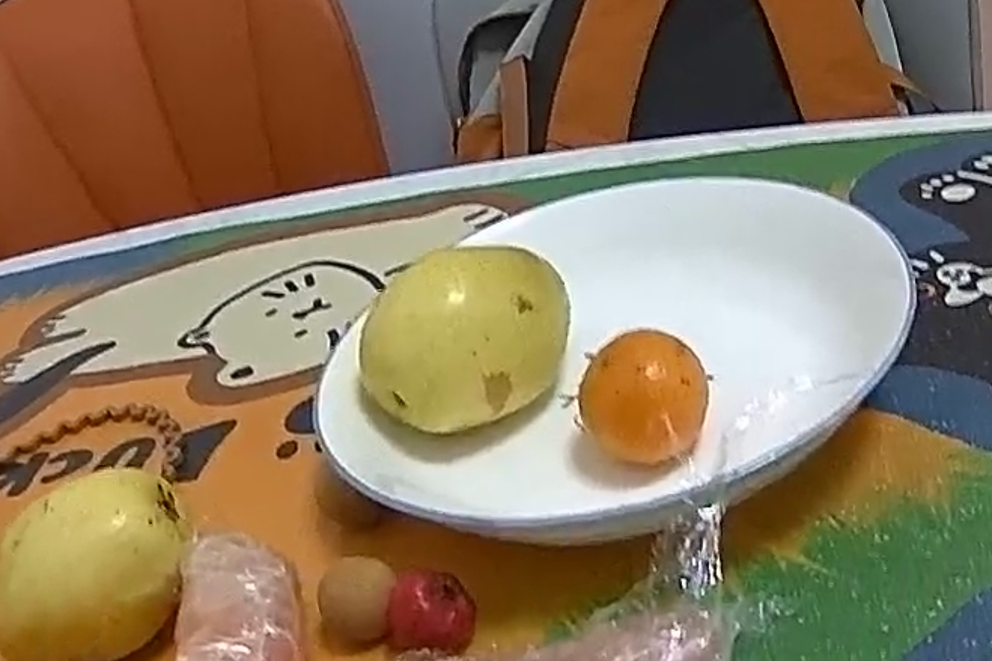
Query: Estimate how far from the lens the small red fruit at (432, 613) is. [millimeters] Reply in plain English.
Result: The small red fruit at (432, 613) has a depth from the camera of 316 millimeters.
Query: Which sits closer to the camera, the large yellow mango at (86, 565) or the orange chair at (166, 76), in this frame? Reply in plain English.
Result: Looking at the large yellow mango at (86, 565) and the orange chair at (166, 76), what sits nearer the lens is the large yellow mango.
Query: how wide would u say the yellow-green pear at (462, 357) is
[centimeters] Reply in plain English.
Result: The breadth of the yellow-green pear at (462, 357) is about 7.1 centimeters.
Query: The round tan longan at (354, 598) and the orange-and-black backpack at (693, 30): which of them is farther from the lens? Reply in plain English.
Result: When the round tan longan at (354, 598) and the orange-and-black backpack at (693, 30) are compared by camera distance, the farther is the orange-and-black backpack.
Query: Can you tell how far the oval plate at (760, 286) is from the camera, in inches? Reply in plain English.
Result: From where the picture was taken, the oval plate at (760, 286) is about 16.1 inches away.
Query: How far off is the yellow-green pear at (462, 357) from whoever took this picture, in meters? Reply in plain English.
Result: In camera coordinates, the yellow-green pear at (462, 357) has a depth of 0.371 meters.
